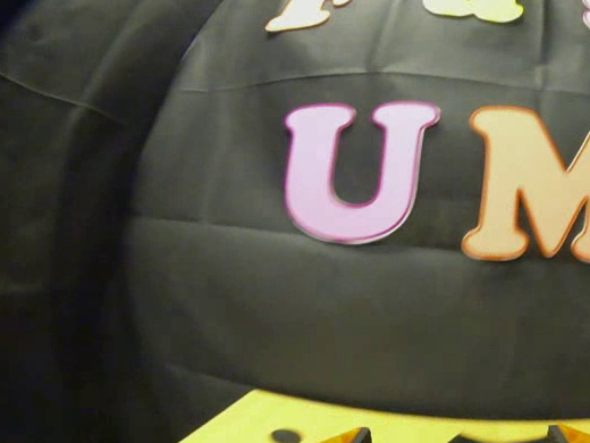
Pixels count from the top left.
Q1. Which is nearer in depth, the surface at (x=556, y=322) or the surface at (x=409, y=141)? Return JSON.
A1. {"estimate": "surface at (x=556, y=322)"}

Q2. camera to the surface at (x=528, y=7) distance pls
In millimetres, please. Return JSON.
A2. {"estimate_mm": 550}

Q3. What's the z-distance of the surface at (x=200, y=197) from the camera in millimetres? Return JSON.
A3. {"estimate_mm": 772}

